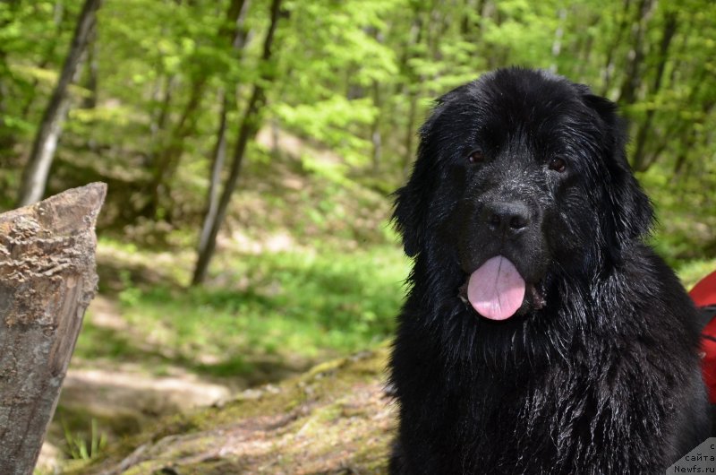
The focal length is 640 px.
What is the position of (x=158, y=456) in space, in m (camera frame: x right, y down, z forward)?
(-1.35, 1.49, 4.35)

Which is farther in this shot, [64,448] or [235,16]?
[235,16]

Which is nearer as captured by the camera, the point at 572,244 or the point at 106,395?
the point at 572,244

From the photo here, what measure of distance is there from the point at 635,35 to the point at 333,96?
8.35 metres

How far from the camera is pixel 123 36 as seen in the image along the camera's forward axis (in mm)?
13930

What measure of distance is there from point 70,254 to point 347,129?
2884cm

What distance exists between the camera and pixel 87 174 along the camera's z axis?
1742 centimetres

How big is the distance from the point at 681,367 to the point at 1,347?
8.90 ft

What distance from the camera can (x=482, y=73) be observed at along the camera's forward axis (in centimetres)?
283

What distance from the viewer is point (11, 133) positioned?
1611 centimetres

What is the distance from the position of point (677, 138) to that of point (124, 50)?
15768 mm

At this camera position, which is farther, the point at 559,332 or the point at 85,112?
the point at 85,112

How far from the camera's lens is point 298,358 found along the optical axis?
1148 centimetres

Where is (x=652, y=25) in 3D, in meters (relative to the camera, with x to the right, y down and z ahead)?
(7.05, -5.07, 15.34)

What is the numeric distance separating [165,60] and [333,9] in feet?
11.1

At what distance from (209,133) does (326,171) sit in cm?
486

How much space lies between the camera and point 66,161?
17422mm

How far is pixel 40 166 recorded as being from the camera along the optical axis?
1026 cm

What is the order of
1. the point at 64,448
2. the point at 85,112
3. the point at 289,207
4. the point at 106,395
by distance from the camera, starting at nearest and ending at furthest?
the point at 64,448 → the point at 106,395 → the point at 85,112 → the point at 289,207

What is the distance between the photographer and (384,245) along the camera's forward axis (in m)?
20.6

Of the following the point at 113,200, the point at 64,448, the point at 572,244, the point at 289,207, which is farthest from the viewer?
the point at 289,207

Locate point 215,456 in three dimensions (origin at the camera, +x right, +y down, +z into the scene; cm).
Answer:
(-92, 141, 412)

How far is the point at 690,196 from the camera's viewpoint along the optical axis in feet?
43.1
